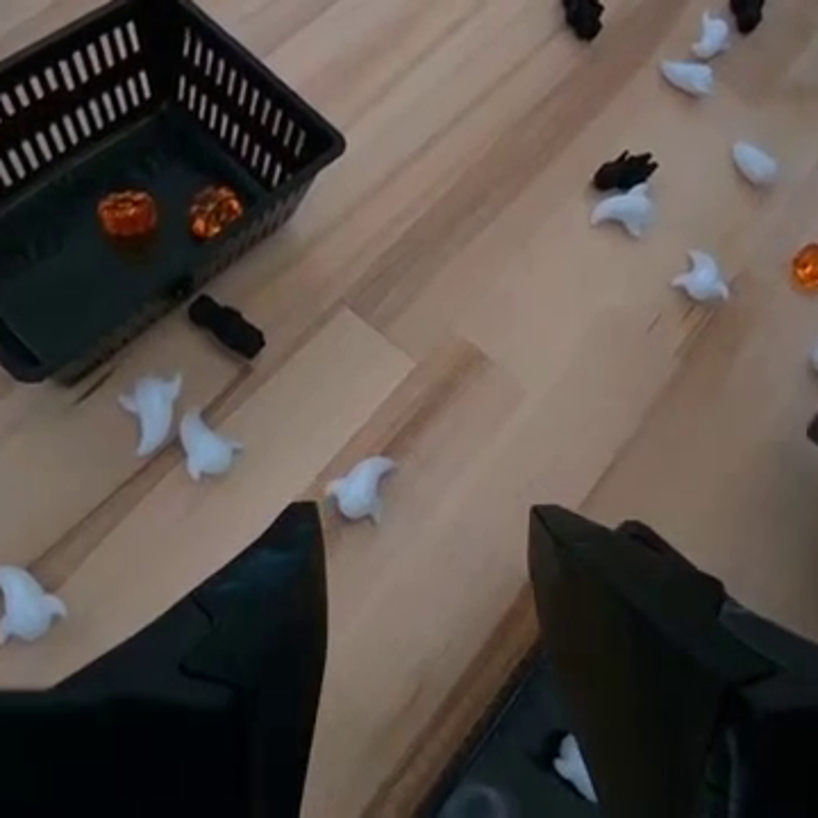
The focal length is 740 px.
Prompt: To swap the orange rounded decoration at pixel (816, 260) and the white ghost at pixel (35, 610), which way should someone at the camera slide the orange rounded decoration, left or right?
Response: left

Prompt: Should someone push the white ghost rightward, as the camera sees it, to bring it within the gripper's reach?
Response: yes

Prompt: If the orange rounded decoration were moved to exactly where the white ghost is, would it look smaller in the photo?
Response: no

Prompt: Is a right pan the correct fix for the orange rounded decoration being off-centre?
Response: yes

Prompt: If two balls were rolled at equal speed straight from the camera, one to the white ghost and one to the orange rounded decoration, which object would be hit first, the orange rounded decoration or the white ghost?
Response: the white ghost

